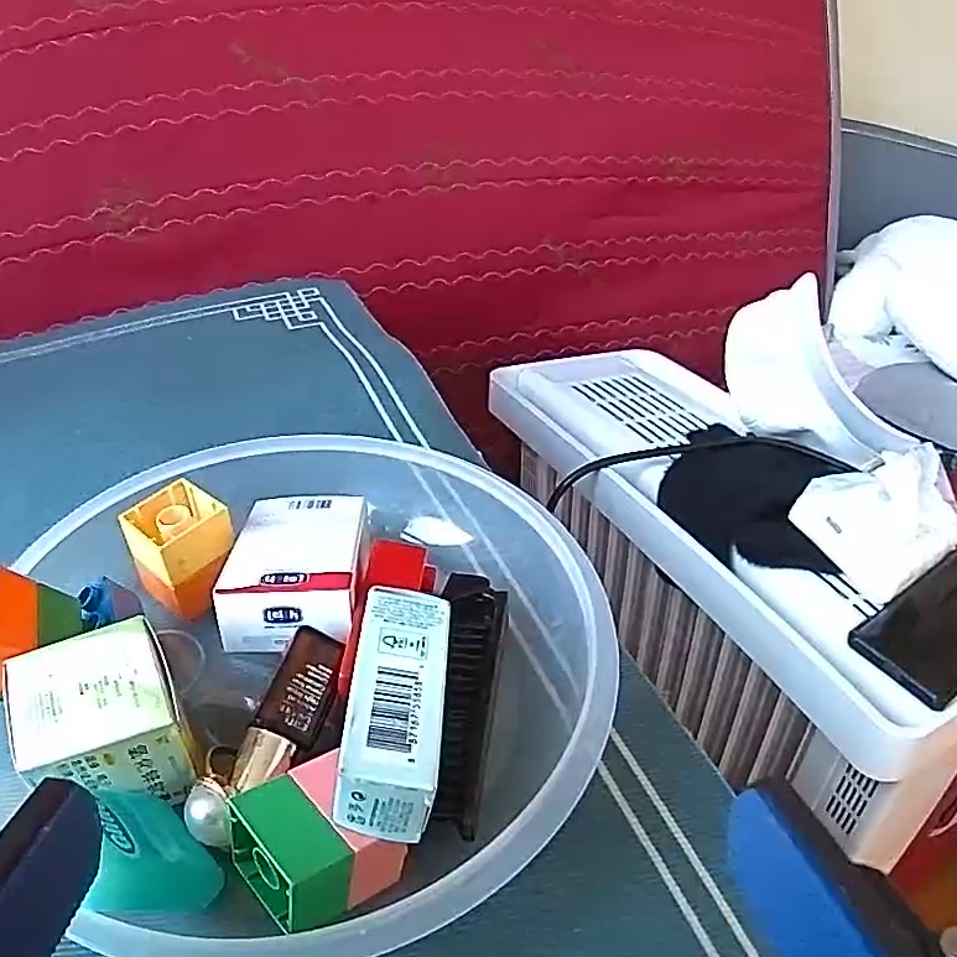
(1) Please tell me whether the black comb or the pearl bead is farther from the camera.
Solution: The black comb.
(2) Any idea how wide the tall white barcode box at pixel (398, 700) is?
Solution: 2.4 cm.
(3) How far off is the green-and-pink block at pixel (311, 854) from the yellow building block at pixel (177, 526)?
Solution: 14.0 cm.
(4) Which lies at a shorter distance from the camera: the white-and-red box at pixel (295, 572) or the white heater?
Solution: The white-and-red box.
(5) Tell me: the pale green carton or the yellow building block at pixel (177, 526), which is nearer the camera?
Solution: The pale green carton.
